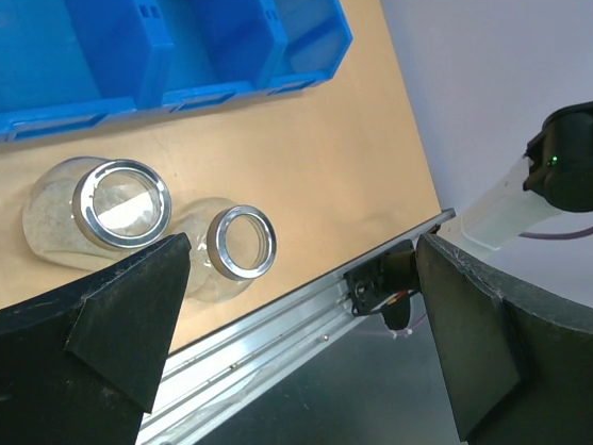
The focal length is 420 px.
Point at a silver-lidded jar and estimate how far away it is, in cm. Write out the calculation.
Position in the image: (95, 210)
Edges: (23, 208), (169, 219)
Size in the image = √((169 - 23)² + (219 - 208)²) = 146 px
Real size ≈ 11.2 cm
Depth = focal length · real size / size in the image = 420 · 11.2 / 146 = 32.2 cm
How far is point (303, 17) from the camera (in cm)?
59.5
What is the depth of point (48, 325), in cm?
7.4
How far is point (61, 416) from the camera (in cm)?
7.7
